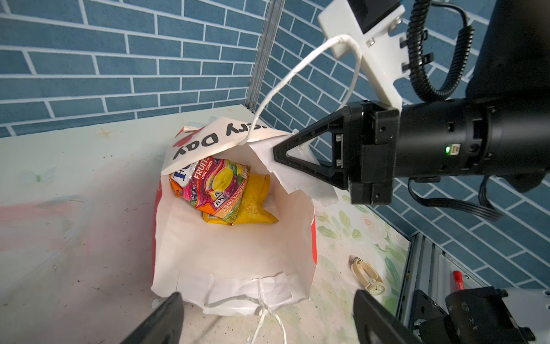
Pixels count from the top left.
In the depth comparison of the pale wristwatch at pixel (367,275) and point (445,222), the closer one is the pale wristwatch at pixel (367,275).
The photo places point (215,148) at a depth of seventeen centimetres.
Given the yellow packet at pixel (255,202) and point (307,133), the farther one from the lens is the yellow packet at pixel (255,202).
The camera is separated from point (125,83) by forty-four centimetres.
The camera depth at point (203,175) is thirty-six centimetres.
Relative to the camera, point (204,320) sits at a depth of twenty-seven centimetres.
